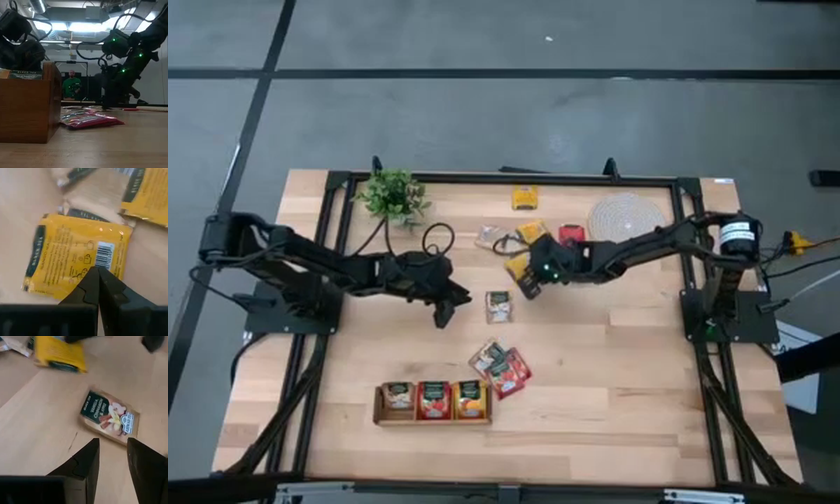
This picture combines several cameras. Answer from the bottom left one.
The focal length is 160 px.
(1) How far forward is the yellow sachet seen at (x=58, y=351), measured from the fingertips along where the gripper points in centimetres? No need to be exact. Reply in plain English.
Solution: Along the tool axis, the yellow sachet seen at (x=58, y=351) sits beyond the tool tip by 12 cm.
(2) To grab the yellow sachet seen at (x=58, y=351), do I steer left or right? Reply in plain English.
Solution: The side of the gripper that the yellow sachet seen at (x=58, y=351) is on is the left.
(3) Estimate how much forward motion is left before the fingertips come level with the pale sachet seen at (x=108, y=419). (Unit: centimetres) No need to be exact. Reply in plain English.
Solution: The forward offset of the pale sachet seen at (x=108, y=419) from the gripper's fingertips along the approach axis is 8 cm.
